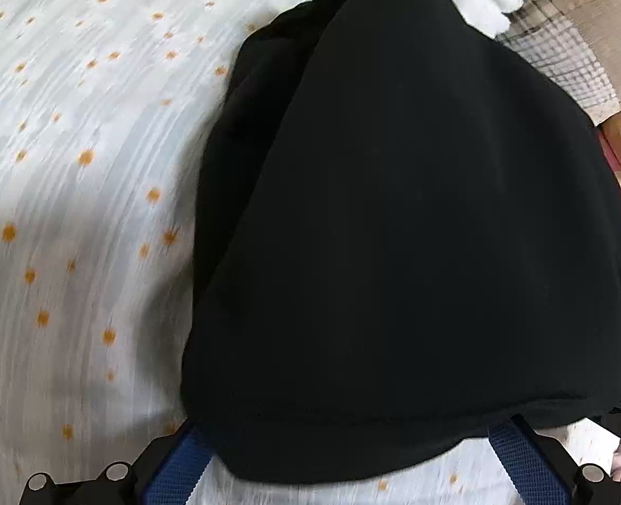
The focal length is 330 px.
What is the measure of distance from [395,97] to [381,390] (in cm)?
7.8

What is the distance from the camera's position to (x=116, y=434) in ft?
0.242

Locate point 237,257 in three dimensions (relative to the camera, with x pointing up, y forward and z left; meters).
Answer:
(-0.001, 0.084, 0.019)

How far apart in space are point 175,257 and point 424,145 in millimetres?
80

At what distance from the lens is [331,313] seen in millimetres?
74

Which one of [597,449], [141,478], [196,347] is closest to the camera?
[141,478]

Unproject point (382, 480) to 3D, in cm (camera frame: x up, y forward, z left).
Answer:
(-8.9, 10.6, -2.6)

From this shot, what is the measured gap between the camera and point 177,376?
0.089 m

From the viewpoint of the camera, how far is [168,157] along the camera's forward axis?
0.344ft

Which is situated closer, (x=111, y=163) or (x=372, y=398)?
(x=372, y=398)

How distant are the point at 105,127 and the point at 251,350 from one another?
3.62 inches

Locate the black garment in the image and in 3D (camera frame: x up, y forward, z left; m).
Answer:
(401, 221), at (0.008, 0.078, -0.022)

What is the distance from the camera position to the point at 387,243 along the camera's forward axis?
77mm

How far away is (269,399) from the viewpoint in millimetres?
72

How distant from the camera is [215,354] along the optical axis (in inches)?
3.10

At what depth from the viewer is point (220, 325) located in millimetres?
81
